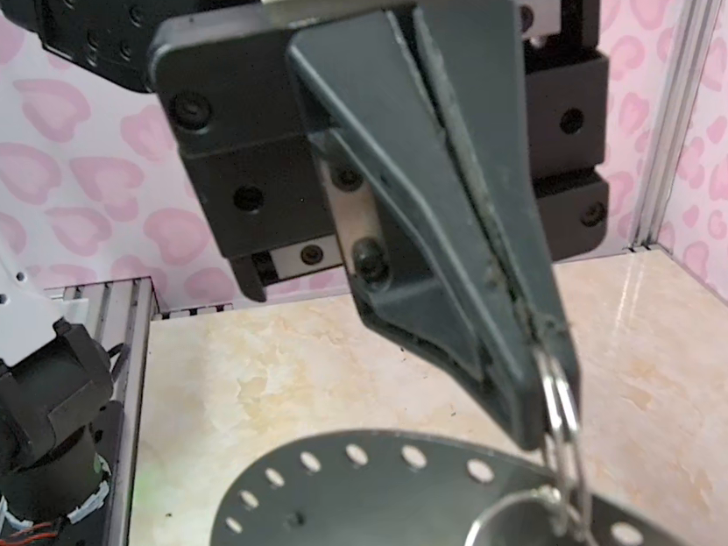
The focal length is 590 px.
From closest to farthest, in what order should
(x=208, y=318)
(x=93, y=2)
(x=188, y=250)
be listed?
(x=93, y=2) < (x=208, y=318) < (x=188, y=250)

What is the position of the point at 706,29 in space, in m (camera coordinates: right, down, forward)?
(0.470, -0.315, 0.747)

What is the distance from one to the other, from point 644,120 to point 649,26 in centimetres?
12.3

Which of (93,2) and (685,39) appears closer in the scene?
(93,2)

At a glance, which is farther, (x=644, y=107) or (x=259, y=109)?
(x=644, y=107)

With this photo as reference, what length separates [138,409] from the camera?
2.011 ft

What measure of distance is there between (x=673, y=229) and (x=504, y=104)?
2.893 feet

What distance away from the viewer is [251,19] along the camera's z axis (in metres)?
0.129

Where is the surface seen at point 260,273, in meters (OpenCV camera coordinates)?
(-0.026, 0.001, 0.169)

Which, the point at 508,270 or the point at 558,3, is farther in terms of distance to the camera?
the point at 558,3

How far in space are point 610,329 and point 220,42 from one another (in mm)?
661

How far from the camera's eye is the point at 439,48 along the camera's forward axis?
11.1cm

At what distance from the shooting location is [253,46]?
0.400ft

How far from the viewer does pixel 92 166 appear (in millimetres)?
737

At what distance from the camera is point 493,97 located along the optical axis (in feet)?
0.336

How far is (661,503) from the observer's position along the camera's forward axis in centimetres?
47.2

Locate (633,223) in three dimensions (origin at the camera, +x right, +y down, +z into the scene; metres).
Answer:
(0.442, -0.077, 0.900)

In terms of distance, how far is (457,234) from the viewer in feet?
0.290

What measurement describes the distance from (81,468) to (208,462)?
98mm

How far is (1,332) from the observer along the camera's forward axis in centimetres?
41.8

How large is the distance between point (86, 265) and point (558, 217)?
736 mm

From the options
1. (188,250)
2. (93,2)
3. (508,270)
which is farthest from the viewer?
(188,250)
